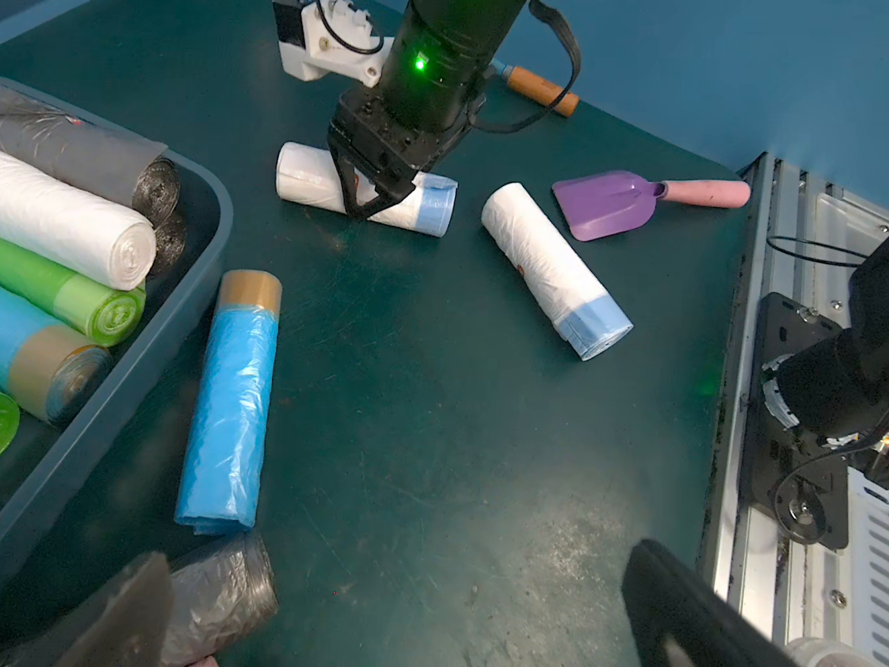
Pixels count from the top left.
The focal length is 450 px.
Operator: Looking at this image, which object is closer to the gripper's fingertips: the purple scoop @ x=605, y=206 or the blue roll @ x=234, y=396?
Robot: the blue roll
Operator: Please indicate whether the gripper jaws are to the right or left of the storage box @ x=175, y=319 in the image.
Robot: right
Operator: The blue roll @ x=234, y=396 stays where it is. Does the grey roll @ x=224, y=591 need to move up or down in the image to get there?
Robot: up
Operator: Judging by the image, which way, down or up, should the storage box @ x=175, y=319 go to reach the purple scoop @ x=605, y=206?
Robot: up
